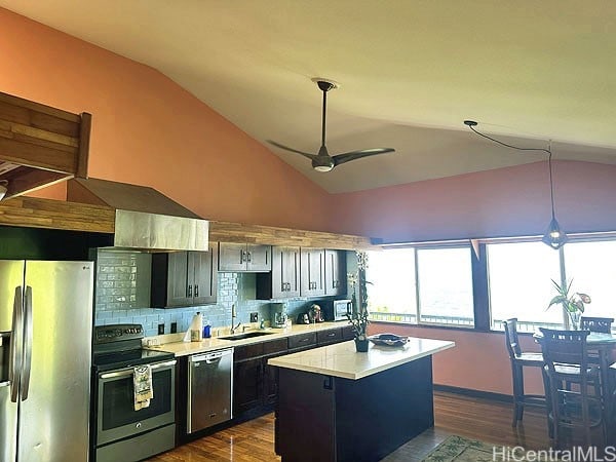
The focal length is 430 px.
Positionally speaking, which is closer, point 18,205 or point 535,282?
point 18,205

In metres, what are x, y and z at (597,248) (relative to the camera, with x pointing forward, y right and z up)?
(5.07, 3.37, -0.21)

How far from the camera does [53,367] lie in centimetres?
326

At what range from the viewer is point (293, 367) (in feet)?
11.1

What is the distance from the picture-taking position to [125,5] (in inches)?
126

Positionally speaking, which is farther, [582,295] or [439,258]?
[439,258]

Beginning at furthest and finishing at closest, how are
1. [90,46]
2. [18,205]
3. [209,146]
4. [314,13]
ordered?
[209,146], [90,46], [18,205], [314,13]

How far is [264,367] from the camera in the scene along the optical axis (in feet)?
16.3

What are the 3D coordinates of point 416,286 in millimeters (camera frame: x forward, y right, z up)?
(6422, 1601, -827)

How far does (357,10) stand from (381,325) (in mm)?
5176

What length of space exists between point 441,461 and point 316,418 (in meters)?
1.21

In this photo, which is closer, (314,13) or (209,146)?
(314,13)

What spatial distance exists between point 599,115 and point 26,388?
4.32 m

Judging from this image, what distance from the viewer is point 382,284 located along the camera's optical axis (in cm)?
684

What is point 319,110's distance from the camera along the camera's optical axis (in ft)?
15.6

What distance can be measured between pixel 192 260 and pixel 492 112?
3.19 m

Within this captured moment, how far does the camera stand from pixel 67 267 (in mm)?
3381

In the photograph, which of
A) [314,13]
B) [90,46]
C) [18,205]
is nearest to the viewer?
[314,13]

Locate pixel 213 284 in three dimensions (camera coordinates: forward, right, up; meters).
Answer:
(4.83, -1.06, -0.60)

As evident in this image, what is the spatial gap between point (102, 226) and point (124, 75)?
6.27 ft

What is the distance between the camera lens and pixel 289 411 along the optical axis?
358 cm

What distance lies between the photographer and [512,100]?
9.53 ft

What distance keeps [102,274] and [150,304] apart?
1.90 feet
